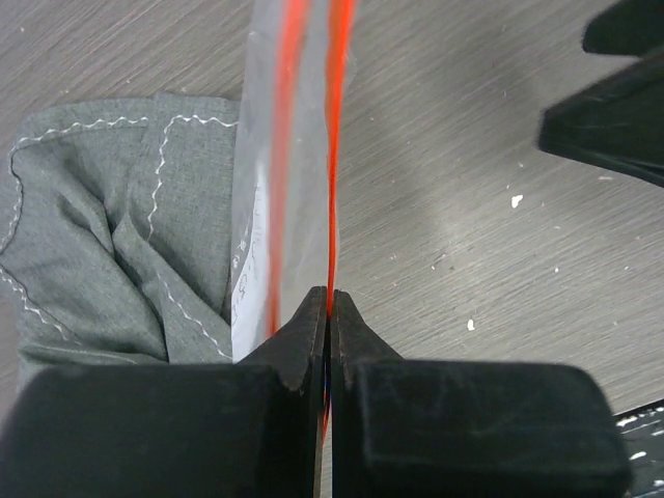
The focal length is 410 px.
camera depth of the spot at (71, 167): 365 millimetres
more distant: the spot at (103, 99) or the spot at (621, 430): The spot at (103, 99)
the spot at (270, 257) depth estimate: 354 millimetres
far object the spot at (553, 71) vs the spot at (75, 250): The spot at (75, 250)
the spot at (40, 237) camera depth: 402 millimetres
